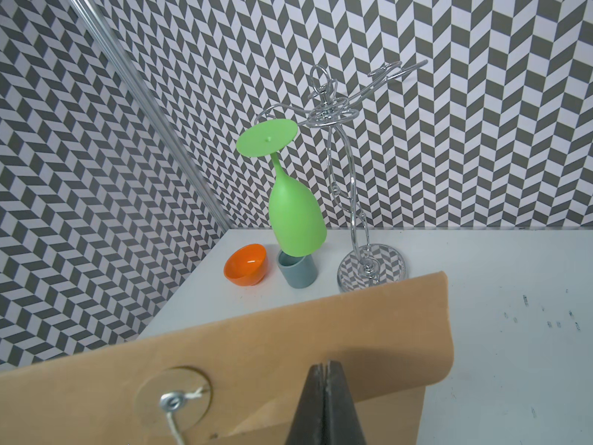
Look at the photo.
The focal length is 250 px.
The estimated depth of point (x=70, y=306) from the camera is 55 cm.
Of the pair point (x=367, y=48) and point (x=111, y=115), the one farther out is point (x=111, y=115).
Measured point to point, point (x=367, y=48) and point (x=70, y=306) are 77 cm apart.
Point (x=148, y=45) has a depth from the camera of 60 cm.
